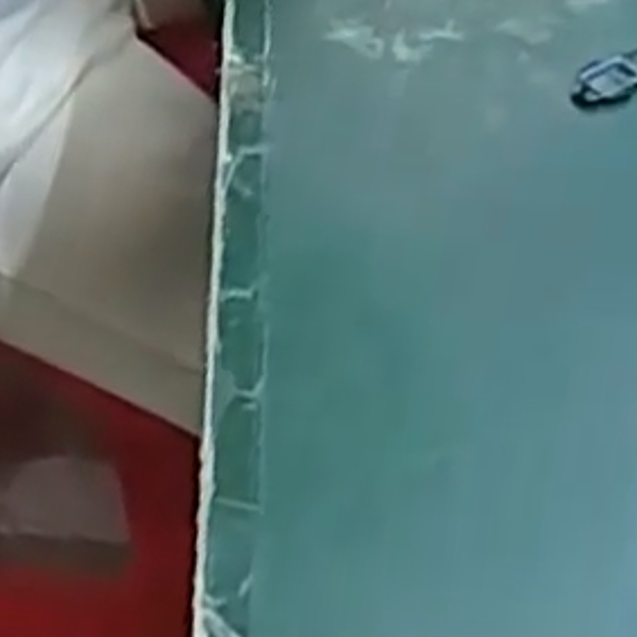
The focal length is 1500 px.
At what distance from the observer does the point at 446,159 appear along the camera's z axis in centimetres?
44.6

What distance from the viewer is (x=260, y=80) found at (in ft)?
1.546

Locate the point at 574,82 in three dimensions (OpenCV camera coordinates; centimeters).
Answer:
(8.0, -7.3, 46.1)

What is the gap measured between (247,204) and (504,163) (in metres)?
0.078

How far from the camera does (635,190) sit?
433 mm

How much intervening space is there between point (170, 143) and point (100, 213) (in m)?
0.047

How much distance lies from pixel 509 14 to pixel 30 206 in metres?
0.294

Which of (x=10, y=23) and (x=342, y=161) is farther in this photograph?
(x=10, y=23)

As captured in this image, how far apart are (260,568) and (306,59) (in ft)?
0.618

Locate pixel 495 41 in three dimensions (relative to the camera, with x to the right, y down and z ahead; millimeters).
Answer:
(58, -90, 483)

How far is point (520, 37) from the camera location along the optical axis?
484mm

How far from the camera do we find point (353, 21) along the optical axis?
0.486 metres

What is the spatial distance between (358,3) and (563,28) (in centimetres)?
6.8

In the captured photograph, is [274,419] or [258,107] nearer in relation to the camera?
[274,419]

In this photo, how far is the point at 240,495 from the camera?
0.366m

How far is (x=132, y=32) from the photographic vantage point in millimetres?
813

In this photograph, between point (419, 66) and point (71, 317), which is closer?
point (419, 66)

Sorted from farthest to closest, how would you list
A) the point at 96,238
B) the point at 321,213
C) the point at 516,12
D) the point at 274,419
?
the point at 96,238, the point at 516,12, the point at 321,213, the point at 274,419

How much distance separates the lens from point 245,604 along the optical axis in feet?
1.134

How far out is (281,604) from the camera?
34.5 centimetres

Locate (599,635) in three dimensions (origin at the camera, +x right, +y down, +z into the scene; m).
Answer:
(0.062, 0.070, 0.335)

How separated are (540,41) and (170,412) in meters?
0.314

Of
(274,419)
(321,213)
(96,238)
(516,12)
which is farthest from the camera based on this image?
(96,238)
